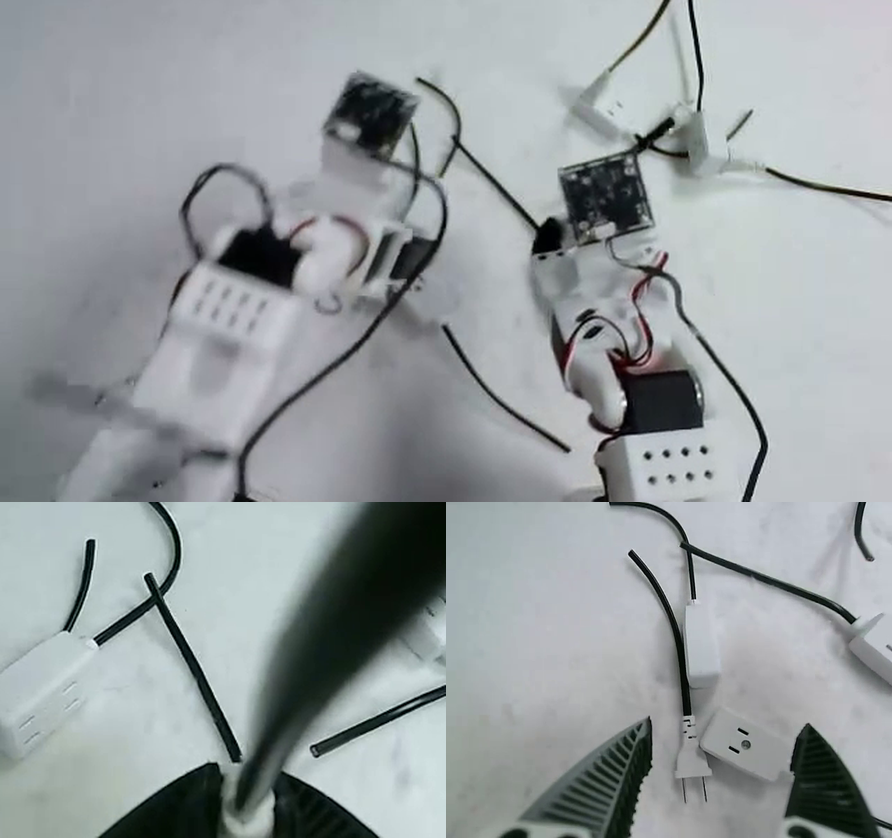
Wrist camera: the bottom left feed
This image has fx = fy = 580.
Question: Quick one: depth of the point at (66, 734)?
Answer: Approximately 0.254 m

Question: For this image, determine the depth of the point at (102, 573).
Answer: Approximately 0.300 m

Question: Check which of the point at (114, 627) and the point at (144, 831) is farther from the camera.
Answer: The point at (114, 627)

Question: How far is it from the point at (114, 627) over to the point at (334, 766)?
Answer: Approximately 0.120 m

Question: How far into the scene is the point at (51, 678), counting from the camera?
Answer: Approximately 0.239 m

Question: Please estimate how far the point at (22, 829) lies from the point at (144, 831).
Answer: Approximately 0.141 m

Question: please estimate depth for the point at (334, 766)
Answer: Approximately 0.255 m

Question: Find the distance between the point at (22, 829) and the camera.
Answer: Approximately 0.233 m

